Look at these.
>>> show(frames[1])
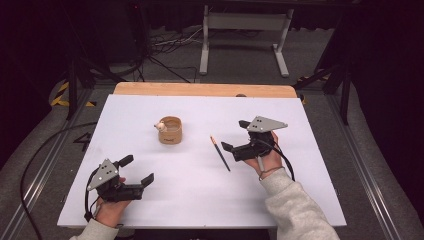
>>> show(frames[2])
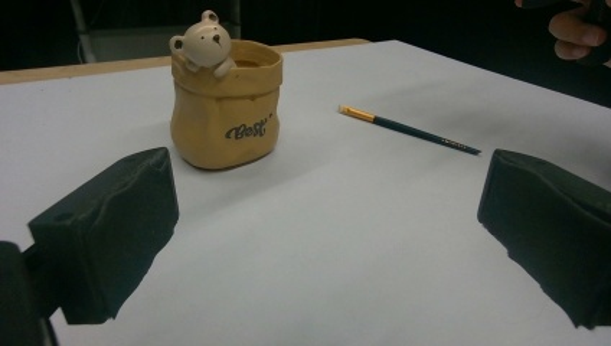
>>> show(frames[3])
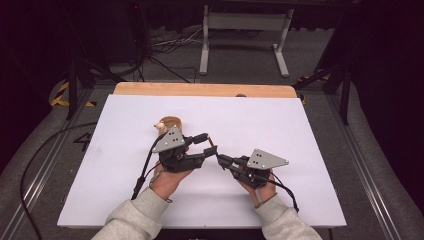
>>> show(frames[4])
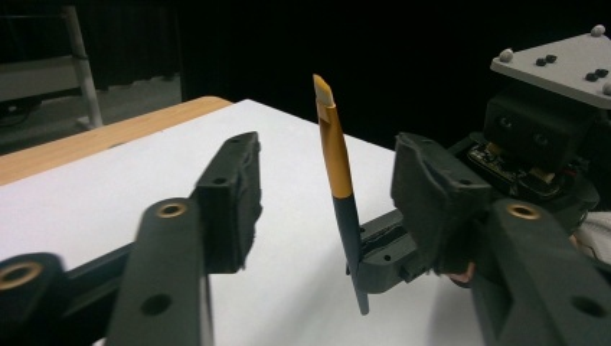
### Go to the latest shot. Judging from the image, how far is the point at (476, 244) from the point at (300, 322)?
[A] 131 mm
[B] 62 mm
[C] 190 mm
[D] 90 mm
[C]

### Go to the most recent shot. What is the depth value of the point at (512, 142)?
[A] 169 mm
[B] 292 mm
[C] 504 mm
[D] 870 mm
[A]

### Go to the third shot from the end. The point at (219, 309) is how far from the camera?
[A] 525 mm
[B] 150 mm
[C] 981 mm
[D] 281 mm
[B]

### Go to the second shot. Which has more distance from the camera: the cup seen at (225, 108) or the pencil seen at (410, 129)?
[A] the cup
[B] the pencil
[B]

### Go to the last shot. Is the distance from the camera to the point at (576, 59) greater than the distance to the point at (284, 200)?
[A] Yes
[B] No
[B]

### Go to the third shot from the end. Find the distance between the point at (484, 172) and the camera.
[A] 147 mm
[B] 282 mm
[B]

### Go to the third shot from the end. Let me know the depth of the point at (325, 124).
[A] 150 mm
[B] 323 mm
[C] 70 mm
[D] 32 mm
[B]

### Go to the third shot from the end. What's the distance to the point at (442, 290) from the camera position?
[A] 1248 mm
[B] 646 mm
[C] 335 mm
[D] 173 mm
[D]

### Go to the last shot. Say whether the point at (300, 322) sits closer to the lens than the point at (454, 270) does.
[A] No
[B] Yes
[A]

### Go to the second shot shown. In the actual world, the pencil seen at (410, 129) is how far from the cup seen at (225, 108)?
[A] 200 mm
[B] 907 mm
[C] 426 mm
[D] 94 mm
[A]

